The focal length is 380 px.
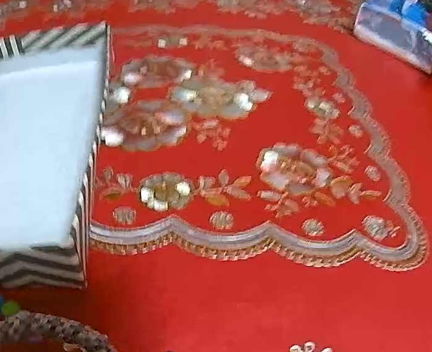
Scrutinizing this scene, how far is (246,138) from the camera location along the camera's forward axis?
0.256 meters

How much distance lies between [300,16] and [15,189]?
0.396 m

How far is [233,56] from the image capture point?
342mm

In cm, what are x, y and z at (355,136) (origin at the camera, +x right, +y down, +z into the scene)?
(10.5, -3.4, 27.6)

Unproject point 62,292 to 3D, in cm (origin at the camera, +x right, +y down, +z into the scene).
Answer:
(-7.2, 5.3, 16.4)

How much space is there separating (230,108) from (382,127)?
126 millimetres

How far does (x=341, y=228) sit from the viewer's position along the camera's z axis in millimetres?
211

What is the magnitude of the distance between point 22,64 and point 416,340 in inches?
13.83

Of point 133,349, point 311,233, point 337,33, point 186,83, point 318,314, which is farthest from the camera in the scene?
point 337,33

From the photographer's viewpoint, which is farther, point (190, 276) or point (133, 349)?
point (190, 276)

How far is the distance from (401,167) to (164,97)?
17.8 cm

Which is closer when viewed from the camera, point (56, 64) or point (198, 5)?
point (56, 64)

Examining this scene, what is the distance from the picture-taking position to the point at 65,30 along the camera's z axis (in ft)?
0.954

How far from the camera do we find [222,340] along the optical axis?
157 millimetres

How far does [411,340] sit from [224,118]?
181 mm

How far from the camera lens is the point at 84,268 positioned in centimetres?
16.9

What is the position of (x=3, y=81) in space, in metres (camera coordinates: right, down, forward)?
(-0.176, -0.094, 0.295)

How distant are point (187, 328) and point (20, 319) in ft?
0.246

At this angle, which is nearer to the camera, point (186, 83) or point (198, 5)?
point (186, 83)

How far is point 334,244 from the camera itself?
0.202 metres

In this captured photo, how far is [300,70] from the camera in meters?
0.338

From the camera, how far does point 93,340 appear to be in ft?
0.368

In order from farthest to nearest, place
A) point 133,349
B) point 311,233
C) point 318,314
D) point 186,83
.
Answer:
point 186,83 → point 311,233 → point 318,314 → point 133,349
